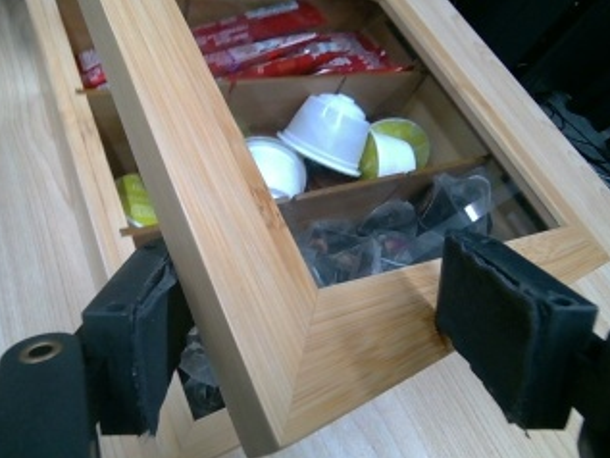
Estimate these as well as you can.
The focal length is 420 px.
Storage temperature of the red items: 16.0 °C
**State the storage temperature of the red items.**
The storage temperature of the red items is 16.0 °C.

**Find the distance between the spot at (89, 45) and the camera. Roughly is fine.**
about 9 inches

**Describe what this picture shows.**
Two black gripper jaws are positioned around the wooden-framed, see-through lid of a divided box holding red packets, white and green capsules, and clear-wrapped items.

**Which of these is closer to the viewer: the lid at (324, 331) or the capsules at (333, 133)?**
the lid

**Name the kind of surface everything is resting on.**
It is a light surface with a wood-grain look.

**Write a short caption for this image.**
A robot gripper at the wooden-framed lid of a box of capsules and packets.

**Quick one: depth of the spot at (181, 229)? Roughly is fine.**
about 3 inches

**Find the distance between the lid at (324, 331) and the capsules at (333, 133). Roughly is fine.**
about 6 inches

